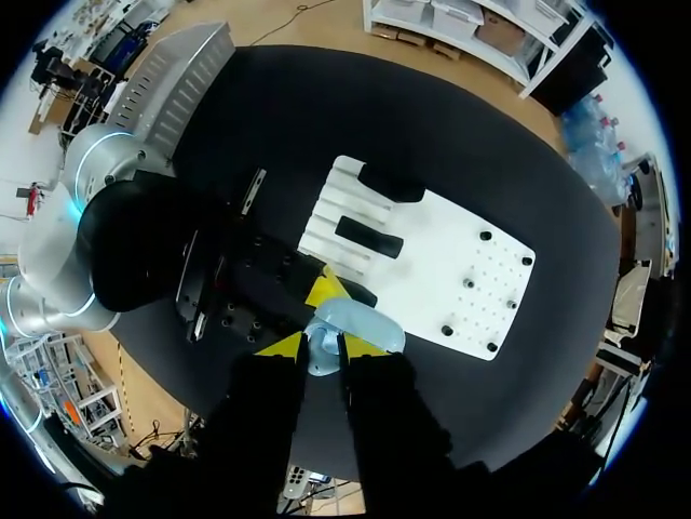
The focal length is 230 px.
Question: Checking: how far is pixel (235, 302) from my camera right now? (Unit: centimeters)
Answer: 13.4

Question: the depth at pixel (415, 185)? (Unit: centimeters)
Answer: 20.7

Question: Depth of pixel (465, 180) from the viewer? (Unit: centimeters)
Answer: 23.5

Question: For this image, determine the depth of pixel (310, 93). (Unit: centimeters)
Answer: 25.6

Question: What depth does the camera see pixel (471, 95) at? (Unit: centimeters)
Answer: 23.0

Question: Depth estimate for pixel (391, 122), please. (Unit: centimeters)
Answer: 24.5

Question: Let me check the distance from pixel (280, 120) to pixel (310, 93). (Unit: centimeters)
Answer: 5.8

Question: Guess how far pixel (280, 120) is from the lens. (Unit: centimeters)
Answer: 26.0

